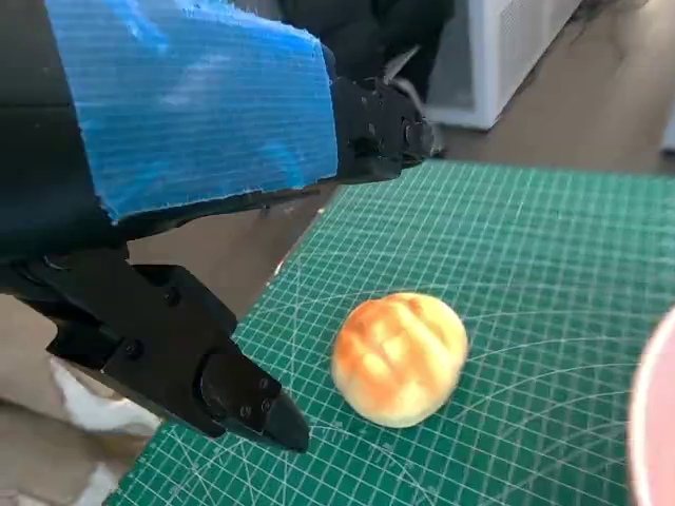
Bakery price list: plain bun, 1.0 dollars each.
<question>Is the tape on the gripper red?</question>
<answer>No, the tape on the gripper is blue.</answer>
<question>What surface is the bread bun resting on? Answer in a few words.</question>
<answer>A green mat with grid lines</answer>
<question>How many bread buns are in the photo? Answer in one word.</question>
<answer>One</answer>
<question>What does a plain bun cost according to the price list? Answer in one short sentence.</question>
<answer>A plain bun costs 1.0 dollars.</answer>
<question>I need the actual distance from point (572, 373) to point (655, 440), not the on-screen one.</question>
<answer>4.7 inches</answer>
<question>From point (577, 64), how far is the bun at pixel (402, 357)?</question>
<answer>69.5 inches</answer>
